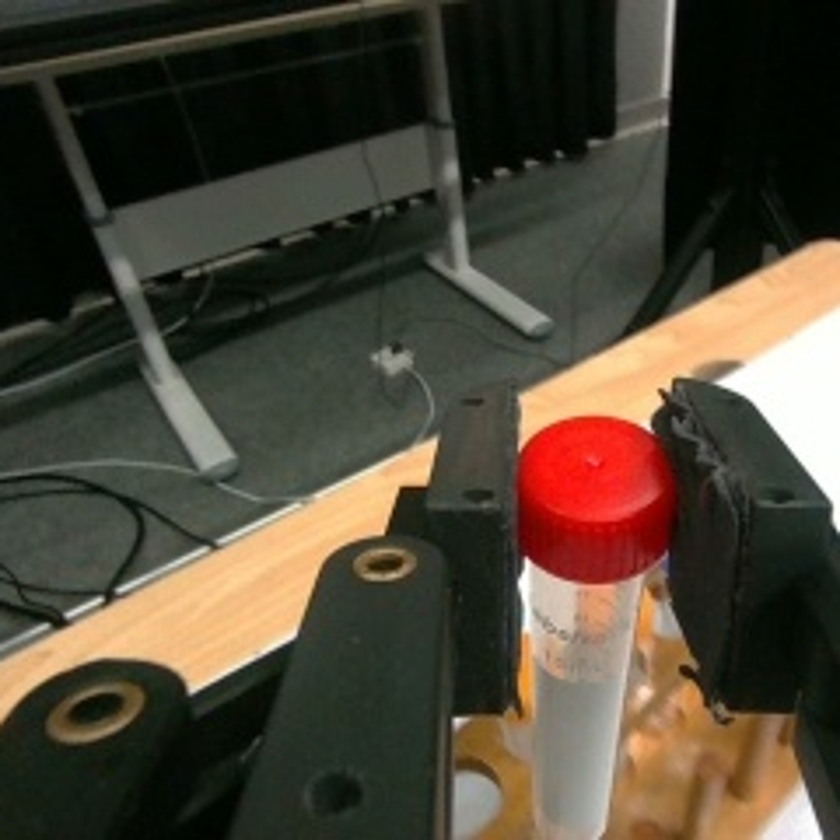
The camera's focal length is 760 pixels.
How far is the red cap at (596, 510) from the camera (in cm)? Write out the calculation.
Physical size: about 2.1 cm
Edge pixels: (596, 418), (596, 582)
Apparent size = 582 - 418 = 164 px
Depth = focal length * physical size / apparent size = 760 * 2.1 / 164 = 9.7 cm
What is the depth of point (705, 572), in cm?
8.3
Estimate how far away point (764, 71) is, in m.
1.370
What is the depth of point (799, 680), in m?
0.077
